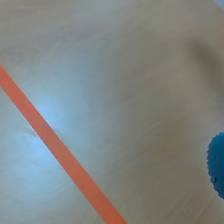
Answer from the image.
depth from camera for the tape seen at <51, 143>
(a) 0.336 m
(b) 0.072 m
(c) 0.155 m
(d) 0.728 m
(a)
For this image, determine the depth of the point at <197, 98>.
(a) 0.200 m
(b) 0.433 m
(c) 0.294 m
(b)
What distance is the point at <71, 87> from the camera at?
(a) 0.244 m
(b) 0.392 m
(b)
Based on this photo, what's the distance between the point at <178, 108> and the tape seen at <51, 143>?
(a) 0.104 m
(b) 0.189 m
(b)
